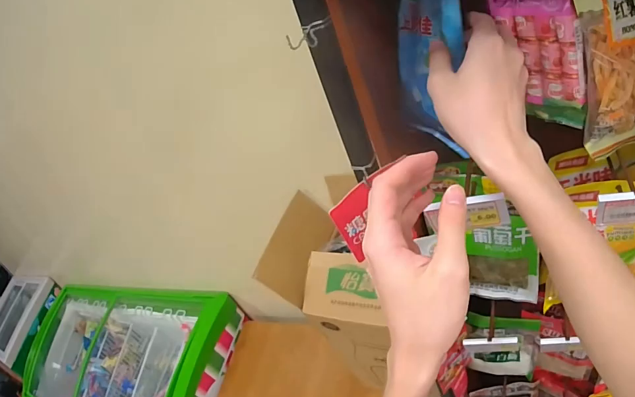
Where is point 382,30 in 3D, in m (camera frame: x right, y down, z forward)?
(0.067, -0.202, 0.452)

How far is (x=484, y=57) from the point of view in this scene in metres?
0.28

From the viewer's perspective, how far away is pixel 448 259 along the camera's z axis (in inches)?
9.85

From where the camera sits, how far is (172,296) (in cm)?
135.2

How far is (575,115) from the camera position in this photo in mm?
346

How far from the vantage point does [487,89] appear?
0.28 meters

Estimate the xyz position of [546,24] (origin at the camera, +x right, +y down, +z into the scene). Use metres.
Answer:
(0.194, -0.167, 0.300)

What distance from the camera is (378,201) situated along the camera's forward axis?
0.28 m

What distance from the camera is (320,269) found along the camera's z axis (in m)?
0.71

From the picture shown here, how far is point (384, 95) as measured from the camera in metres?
0.49

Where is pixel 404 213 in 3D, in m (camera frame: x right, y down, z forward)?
(0.073, 0.012, 0.334)

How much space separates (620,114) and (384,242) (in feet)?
0.90

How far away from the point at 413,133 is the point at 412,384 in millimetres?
333

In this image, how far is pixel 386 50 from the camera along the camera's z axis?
0.47m
